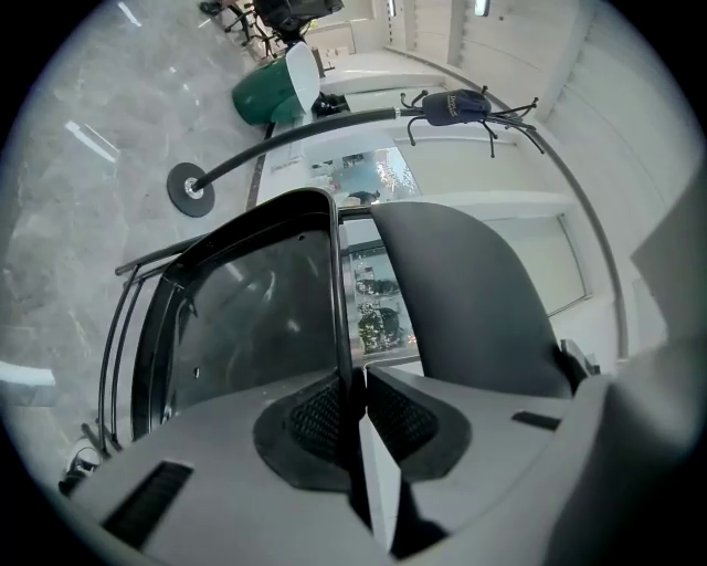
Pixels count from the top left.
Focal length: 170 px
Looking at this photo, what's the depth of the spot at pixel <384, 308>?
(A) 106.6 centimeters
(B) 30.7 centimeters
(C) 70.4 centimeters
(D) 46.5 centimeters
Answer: A
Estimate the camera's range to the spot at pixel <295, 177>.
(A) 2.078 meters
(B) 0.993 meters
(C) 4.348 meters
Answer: B
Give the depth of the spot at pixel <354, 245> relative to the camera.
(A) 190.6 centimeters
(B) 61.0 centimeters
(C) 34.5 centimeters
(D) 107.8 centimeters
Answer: D
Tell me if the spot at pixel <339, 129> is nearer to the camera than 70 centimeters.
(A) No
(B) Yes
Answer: A
